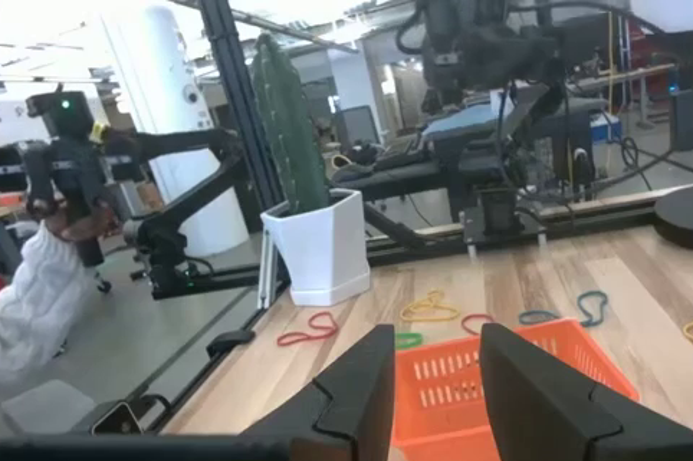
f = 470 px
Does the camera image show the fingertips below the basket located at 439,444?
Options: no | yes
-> no
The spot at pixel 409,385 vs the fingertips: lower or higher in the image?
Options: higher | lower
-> lower
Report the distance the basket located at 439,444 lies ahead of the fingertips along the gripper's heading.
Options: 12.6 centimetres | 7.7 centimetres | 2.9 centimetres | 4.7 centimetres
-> 12.6 centimetres
